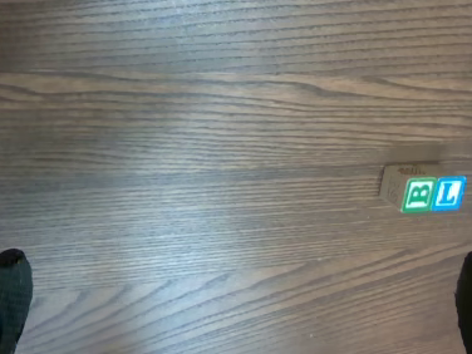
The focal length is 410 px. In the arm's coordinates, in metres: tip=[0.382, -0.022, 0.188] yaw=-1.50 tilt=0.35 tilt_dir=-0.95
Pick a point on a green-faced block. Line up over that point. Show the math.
Green-faced block: at (421, 185)
Spot straight below the gripper: (150, 102)
Offset right in the image: about 0.206 m
Offset up in the image: about -0.072 m
Image right, in the arm's axes = (cos(yaw), sin(yaw)) = (cos(-1.50), sin(-1.50)) = (0.071, -0.997)
Image up, in the arm's axes = (-sin(yaw), cos(yaw)) = (0.997, 0.071)
Move = offset right * image right + offset up * image up = 0.206 * (0.071, -0.997) + (-0.072) * (0.997, 0.071) = (-0.057, -0.210) m
New position = tip + move = (0.382, -0.022) + (-0.057, -0.210) = (0.325, -0.232) m
Length of the move = sqrt((-0.057)^2 + (-0.210)^2) = 0.218 m
Lined up already (within 0.02 m)? 0.218 >= 0.02, so no
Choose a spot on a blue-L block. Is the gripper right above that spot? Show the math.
Blue-L block: at (450, 195)
Spot straight below the gripper: (150, 102)
Offset right in the image: about 0.237 m
Offset up in the image: about -0.084 m
Image right, in the arm's axes = (cos(yaw), sin(yaw)) = (cos(-1.50), sin(-1.50)) = (0.071, -0.997)
Image up, in the arm's axes = (-sin(yaw), cos(yaw)) = (0.997, 0.071)
Move = offset right * image right + offset up * image up = 0.237 * (0.071, -0.997) + (-0.084) * (0.997, 0.071) = (-0.067, -0.242) m
New position = tip + move = (0.382, -0.022) + (-0.067, -0.242) = (0.315, -0.264) m
Length of the move = sqrt((-0.067)^2 + (-0.242)^2) = 0.251 m
Lined up (within 0.02 m)? 0.251 >= 0.02, so no
